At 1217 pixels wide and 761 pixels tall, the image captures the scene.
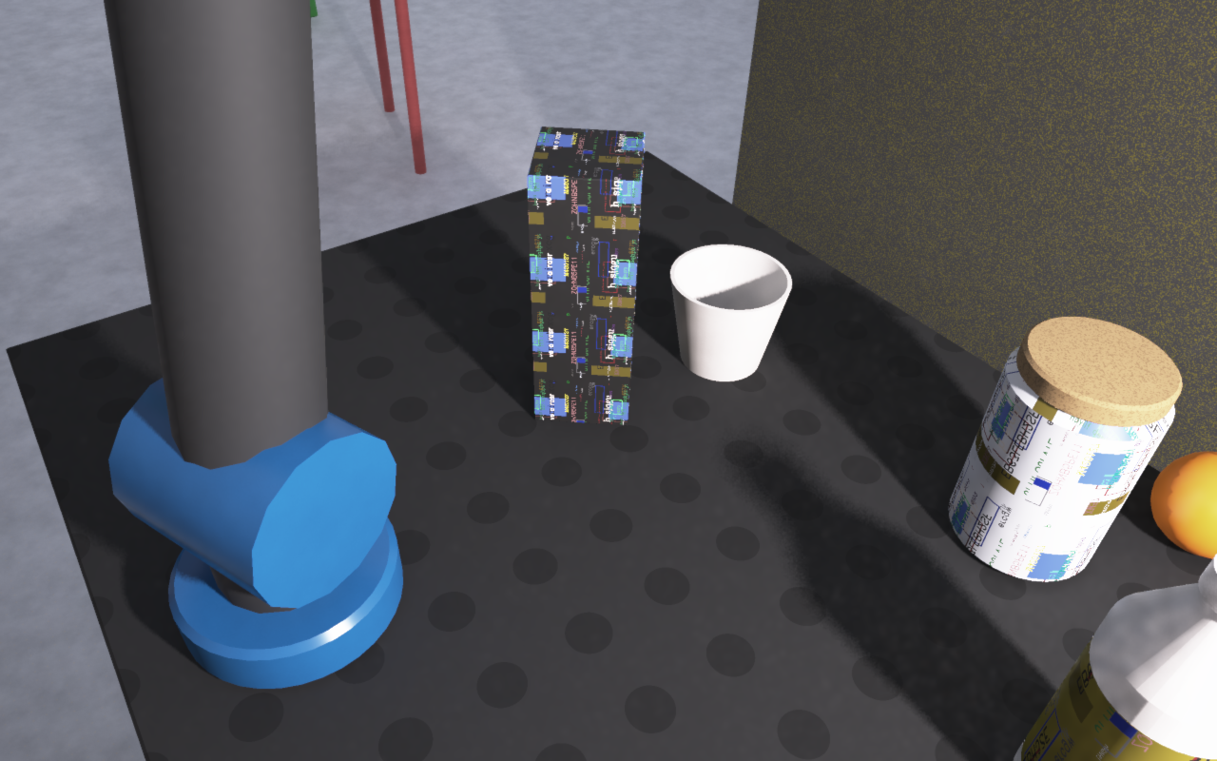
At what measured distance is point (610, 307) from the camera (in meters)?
0.579

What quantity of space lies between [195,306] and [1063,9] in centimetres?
69.2

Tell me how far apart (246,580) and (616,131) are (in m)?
0.343

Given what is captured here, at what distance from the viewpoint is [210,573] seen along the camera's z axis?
0.495 m

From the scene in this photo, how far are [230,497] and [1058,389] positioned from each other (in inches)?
16.40

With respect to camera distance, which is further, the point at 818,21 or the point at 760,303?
the point at 818,21

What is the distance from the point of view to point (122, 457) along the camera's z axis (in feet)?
1.432

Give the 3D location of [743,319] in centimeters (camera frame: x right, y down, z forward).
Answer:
(9.6, -4.4, 63.4)

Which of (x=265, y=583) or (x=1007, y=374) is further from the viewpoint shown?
(x=1007, y=374)

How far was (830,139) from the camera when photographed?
38.02 inches

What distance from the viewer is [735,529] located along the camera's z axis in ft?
1.888

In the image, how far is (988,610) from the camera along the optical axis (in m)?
0.534

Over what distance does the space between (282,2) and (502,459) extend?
0.352 m

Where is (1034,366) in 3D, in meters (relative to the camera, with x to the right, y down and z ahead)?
(0.230, -0.007, 0.482)

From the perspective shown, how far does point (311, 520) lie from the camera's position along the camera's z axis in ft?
1.407

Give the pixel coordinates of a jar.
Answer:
(1062, 445)

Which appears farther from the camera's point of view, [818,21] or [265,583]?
[818,21]

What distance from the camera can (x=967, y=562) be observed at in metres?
0.560
